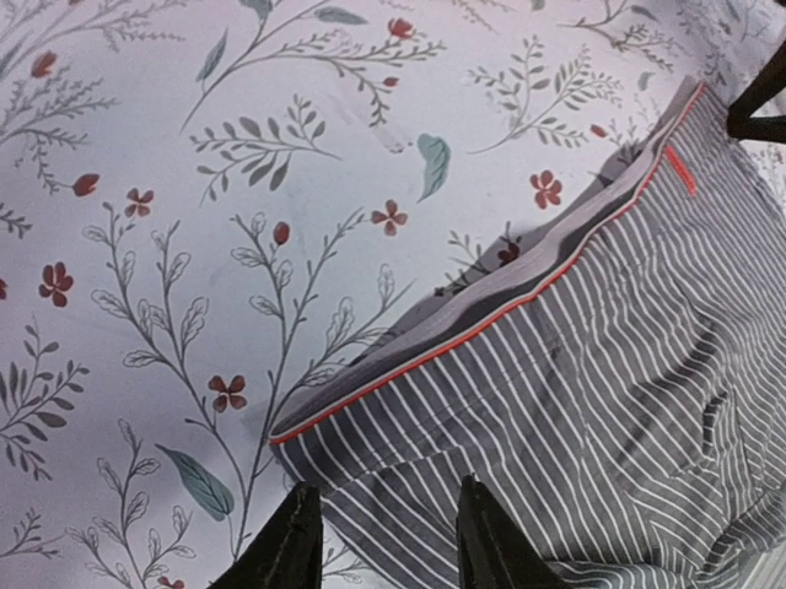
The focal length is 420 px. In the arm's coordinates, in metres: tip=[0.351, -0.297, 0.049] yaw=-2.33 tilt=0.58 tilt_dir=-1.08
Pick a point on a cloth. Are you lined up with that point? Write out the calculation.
Cloth: pixel (607, 389)
Where the gripper would land: (367, 455)
Offset right in the picture ≈ 0.104 m
Offset up in the picture ≈ 0.014 m
Picture right, in the arm's axes = (cos(yaw), sin(yaw)) = (cos(-2.33), sin(-2.33)) = (-0.688, -0.725)
Picture up, in the arm's axes = (-sin(yaw), cos(yaw)) = (0.725, -0.688)
Move = offset right * picture right + offset up * picture up = 0.104 * (-0.688, -0.725) + 0.014 * (0.725, -0.688) = (-0.061, -0.085) m
Goal = tip + move = (0.351, -0.297) + (-0.061, -0.085) = (0.290, -0.382) m
Length of the move = sqrt((-0.061)^2 + (-0.085)^2) = 0.105 m
Lined up (within 0.02 m)? 0.105 >= 0.02, so no
